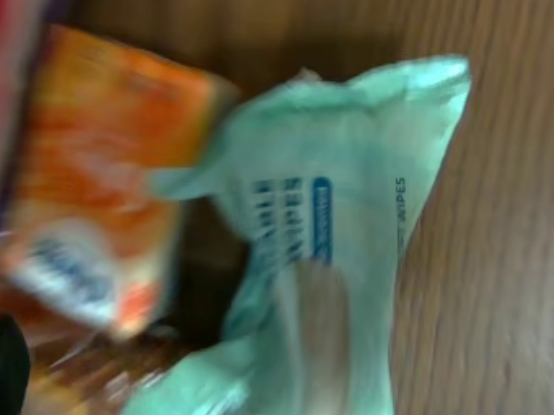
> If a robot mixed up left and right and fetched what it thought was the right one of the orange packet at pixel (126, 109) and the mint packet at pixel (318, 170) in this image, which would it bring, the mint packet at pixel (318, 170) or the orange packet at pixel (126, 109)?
the orange packet
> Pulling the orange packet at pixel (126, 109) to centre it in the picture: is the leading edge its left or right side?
right
